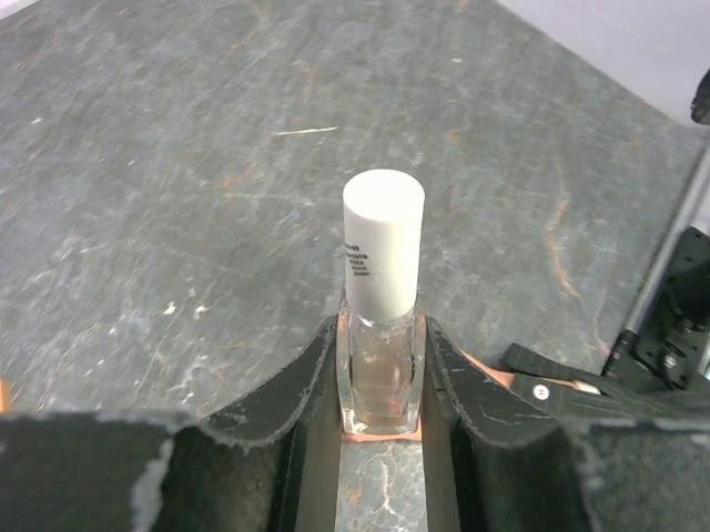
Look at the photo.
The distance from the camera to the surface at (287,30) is 57 centimetres.
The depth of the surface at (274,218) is 47 centimetres.
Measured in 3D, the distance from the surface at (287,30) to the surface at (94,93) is 22 centimetres.
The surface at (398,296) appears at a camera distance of 10 centimetres.
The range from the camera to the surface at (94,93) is 50 centimetres.
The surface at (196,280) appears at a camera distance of 43 centimetres.
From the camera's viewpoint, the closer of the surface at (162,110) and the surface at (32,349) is the surface at (32,349).
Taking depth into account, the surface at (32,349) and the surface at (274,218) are 22 centimetres apart.
